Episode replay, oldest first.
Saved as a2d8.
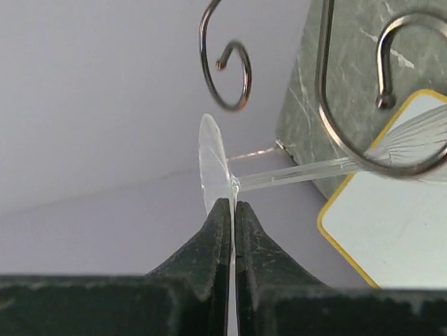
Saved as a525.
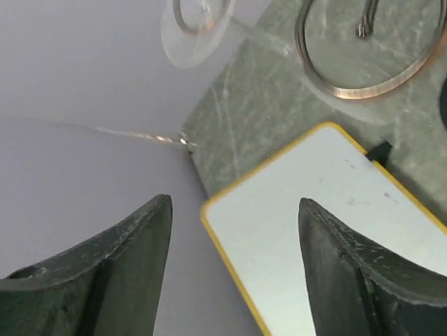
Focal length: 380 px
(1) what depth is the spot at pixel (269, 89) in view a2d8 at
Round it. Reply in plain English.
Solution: The spot at pixel (269, 89) in view a2d8 sits about 69 cm away.
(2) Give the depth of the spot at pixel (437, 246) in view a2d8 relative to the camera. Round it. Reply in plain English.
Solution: Roughly 37 cm.
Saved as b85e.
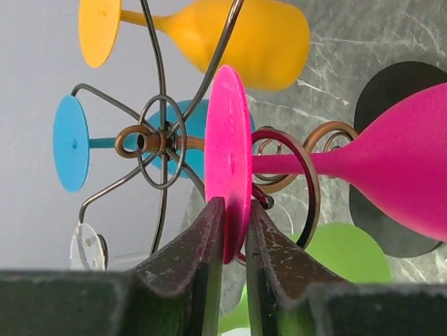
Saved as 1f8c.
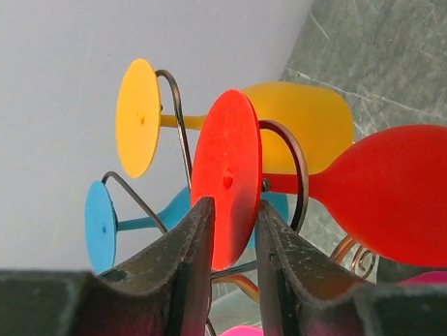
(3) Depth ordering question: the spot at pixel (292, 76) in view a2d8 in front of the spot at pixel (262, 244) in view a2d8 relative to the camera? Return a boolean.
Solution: false
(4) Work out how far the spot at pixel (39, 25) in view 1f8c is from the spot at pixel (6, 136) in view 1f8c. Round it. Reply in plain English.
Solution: My estimate is 15 cm.
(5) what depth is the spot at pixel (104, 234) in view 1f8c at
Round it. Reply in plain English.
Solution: I'd estimate 30 cm.
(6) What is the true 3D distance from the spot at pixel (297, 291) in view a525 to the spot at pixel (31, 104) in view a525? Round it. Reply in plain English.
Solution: I get 49 cm.
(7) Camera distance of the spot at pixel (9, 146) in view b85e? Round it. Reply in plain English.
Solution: Looks like 52 cm.
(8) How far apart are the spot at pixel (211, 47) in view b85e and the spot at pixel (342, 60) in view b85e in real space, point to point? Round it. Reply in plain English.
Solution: They're about 27 cm apart.
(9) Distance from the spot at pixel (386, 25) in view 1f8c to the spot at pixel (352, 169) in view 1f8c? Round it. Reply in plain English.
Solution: 39 cm
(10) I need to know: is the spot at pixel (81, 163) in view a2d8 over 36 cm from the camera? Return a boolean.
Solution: true
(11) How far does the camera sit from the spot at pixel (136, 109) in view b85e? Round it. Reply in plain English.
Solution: The depth is 61 cm.
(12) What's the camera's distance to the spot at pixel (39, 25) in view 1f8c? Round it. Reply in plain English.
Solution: 43 cm from the camera.
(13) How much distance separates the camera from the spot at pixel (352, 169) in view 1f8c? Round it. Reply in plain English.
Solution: Approximately 16 cm.
